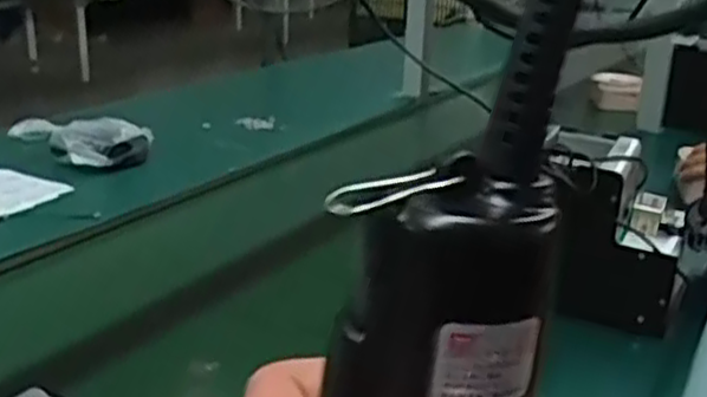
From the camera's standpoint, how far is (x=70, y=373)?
71.2 cm

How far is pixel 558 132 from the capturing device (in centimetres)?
85.3

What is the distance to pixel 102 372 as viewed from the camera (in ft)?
2.349

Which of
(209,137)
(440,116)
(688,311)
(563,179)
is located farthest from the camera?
(440,116)

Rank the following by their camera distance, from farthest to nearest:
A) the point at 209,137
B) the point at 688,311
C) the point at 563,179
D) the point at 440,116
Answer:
the point at 440,116, the point at 209,137, the point at 688,311, the point at 563,179

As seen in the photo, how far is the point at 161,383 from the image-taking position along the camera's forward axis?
70.5cm

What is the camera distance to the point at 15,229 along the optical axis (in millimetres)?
964

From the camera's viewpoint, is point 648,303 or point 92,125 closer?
point 648,303

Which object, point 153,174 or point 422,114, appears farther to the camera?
point 422,114

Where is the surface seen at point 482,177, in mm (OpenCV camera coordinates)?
(24, -4, 159)

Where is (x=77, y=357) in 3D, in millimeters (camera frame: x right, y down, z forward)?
(-231, 133, 733)

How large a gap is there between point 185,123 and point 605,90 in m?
0.837

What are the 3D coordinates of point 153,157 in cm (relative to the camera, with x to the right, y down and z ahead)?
(-27.8, -5.7, 120.7)

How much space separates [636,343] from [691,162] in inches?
17.39

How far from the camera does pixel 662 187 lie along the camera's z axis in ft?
4.411

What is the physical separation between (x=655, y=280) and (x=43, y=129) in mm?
845

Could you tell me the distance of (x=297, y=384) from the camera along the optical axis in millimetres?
194

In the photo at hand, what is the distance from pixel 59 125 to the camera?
1.217 meters

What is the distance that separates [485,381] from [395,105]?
4.847ft

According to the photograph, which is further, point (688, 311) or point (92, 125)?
point (92, 125)

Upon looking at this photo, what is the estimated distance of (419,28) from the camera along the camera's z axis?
6.024ft

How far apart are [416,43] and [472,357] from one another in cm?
174.1

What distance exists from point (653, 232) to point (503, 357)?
2.273 feet
